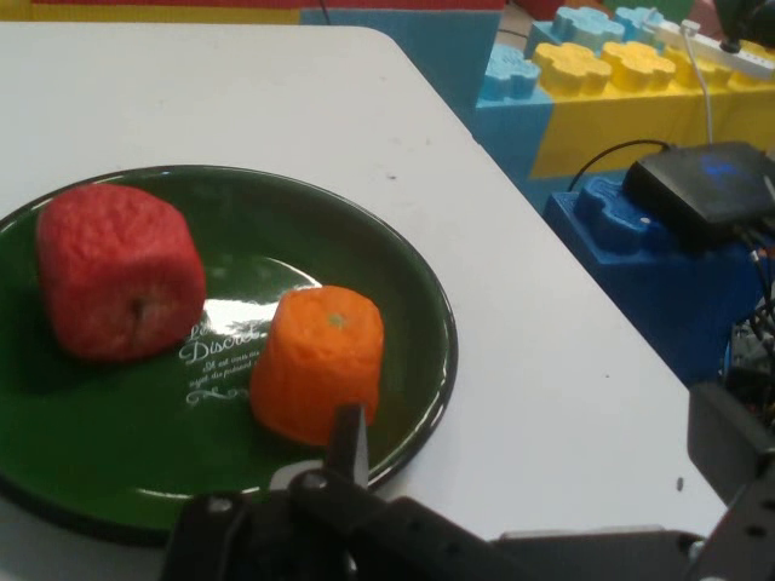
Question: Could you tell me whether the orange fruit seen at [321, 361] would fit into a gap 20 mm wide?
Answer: No

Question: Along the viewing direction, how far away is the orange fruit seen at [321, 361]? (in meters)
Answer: 0.294 m

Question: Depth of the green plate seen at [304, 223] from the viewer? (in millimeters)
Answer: 407 mm

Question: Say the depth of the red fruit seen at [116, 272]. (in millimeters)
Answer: 295 mm

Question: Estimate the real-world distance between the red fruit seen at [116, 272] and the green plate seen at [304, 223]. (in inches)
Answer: 5.2 in

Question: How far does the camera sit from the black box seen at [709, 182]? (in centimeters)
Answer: 93.9 cm

